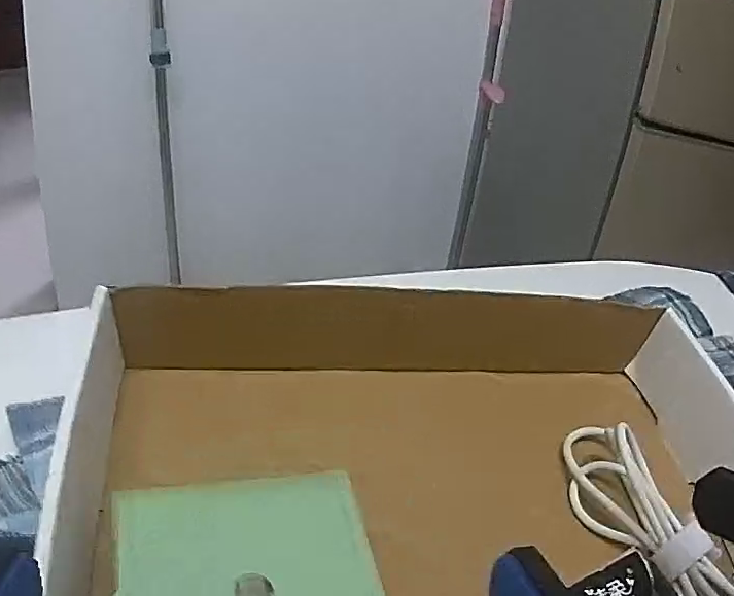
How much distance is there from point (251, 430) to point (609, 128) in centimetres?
93.7

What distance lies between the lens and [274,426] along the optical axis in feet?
0.726

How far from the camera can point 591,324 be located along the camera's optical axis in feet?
0.865

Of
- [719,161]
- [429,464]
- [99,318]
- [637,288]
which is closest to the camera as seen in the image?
[99,318]

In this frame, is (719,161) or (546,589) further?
(719,161)

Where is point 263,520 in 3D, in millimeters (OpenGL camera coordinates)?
(-27, -60, -162)

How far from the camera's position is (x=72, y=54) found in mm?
1024

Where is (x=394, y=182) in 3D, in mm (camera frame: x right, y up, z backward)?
(65, 255, -1388)

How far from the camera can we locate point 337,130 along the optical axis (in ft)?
4.191

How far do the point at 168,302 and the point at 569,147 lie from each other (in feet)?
3.336

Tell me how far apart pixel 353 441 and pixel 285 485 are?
0.049 metres

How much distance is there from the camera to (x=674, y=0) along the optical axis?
0.775 metres

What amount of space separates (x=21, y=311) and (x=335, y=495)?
1.523 metres

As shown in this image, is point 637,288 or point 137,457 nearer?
point 137,457

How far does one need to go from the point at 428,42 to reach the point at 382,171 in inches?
11.86

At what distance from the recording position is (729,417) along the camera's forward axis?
0.223 meters

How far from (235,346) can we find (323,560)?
100 mm

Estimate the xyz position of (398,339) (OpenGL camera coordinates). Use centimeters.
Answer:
(1.3, -1.6, -24.7)

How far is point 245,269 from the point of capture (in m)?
1.400

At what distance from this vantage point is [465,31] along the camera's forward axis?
4.045 feet

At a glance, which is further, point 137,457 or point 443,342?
point 443,342

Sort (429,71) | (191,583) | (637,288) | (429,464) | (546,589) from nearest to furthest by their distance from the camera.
(546,589), (191,583), (429,464), (637,288), (429,71)

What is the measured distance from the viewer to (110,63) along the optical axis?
106.0 centimetres
